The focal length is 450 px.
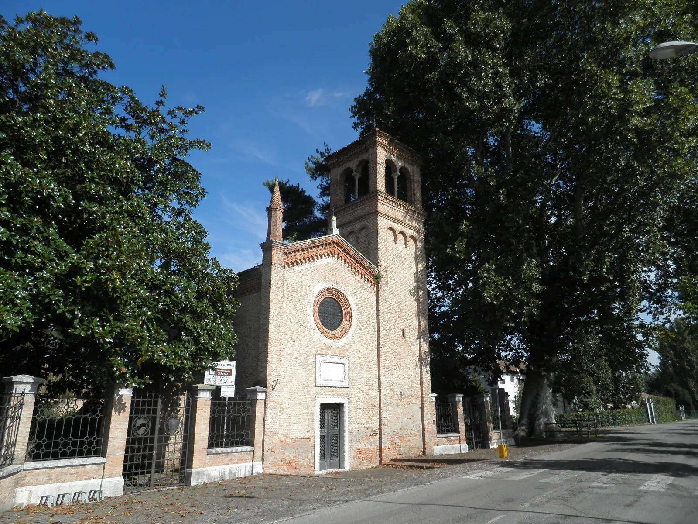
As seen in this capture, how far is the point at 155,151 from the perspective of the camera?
1272 centimetres

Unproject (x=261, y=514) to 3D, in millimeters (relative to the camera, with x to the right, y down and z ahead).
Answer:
(-1577, 4529, 8055)

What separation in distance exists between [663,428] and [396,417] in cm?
3444

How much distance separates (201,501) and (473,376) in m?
18.6

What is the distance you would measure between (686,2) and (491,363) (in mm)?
18182

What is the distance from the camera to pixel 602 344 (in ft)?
73.3

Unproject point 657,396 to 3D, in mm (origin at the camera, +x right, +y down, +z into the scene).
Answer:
(44202, 19239, 64375)

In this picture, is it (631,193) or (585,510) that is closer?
(585,510)

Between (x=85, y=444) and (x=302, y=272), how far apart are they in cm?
799

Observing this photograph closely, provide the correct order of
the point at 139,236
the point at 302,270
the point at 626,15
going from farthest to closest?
1. the point at 626,15
2. the point at 302,270
3. the point at 139,236

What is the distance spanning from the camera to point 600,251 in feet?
62.6

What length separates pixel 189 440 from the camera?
11648mm

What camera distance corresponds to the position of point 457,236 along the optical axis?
19.9m

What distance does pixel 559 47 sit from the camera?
1998cm

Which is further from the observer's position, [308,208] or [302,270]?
[308,208]

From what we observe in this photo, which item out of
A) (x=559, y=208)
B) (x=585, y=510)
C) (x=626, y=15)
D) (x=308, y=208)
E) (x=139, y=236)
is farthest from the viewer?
(x=308, y=208)

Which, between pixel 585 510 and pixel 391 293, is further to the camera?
pixel 391 293

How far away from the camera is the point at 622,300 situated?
19234mm

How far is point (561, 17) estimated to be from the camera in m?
19.6

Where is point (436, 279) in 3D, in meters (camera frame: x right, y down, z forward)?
(4.93, 1.00, 25.31)

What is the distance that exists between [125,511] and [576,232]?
1991 cm

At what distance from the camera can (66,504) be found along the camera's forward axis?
29.3ft

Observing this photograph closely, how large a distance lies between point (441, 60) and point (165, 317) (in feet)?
52.0
